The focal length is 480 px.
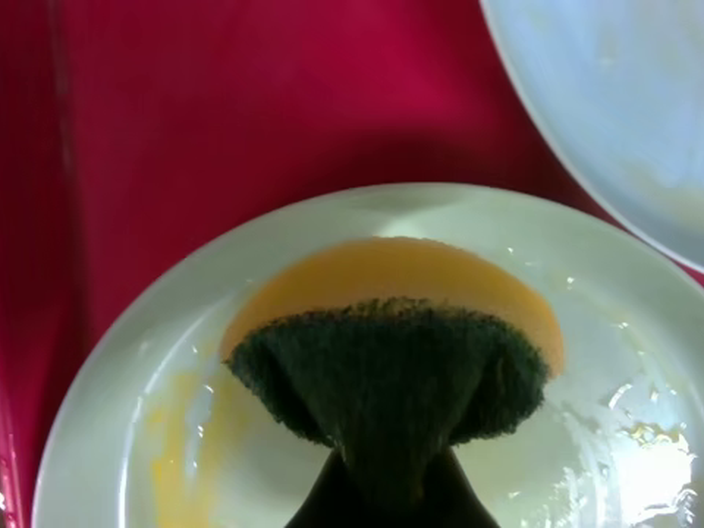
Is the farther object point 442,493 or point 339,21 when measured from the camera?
point 339,21

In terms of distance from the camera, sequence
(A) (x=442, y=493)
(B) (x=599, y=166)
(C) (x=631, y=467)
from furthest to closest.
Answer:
(C) (x=631, y=467)
(B) (x=599, y=166)
(A) (x=442, y=493)

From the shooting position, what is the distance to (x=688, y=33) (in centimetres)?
10.9

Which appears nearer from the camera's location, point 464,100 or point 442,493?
point 442,493

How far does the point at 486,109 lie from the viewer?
121 millimetres

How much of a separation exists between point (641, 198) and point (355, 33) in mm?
84

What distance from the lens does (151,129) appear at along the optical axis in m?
0.13

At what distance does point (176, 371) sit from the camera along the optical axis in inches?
5.04

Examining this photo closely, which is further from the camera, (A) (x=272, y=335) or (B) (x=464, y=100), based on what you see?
(B) (x=464, y=100)

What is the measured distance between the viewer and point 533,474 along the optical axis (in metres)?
0.13

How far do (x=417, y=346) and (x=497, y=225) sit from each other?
0.05m

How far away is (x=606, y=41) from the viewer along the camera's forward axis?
11.0cm

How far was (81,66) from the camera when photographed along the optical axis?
12.8cm

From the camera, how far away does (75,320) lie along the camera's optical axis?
137mm

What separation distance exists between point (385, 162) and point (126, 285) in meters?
0.08

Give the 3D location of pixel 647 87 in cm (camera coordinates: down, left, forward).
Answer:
(-4.4, -7.3, 11.1)

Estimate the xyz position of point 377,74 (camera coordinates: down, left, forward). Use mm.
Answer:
(-49, -7, 122)

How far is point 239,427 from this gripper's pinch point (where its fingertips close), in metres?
0.06

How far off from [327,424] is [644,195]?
9.6 cm

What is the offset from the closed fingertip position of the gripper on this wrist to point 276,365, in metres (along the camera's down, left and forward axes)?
(-0.017, 0.021, -0.015)

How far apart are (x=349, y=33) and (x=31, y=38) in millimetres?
79

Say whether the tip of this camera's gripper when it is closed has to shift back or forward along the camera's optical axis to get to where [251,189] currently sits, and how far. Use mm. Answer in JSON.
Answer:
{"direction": "forward", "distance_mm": 34}

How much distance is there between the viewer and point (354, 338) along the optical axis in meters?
0.07

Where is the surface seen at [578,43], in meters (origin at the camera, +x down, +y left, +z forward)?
(-0.053, -0.055, 0.110)

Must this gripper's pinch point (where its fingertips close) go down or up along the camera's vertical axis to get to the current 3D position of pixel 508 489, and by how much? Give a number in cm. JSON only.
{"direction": "down", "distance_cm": 3.0}

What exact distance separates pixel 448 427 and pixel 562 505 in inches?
3.50

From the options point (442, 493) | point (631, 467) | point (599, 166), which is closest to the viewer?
point (442, 493)
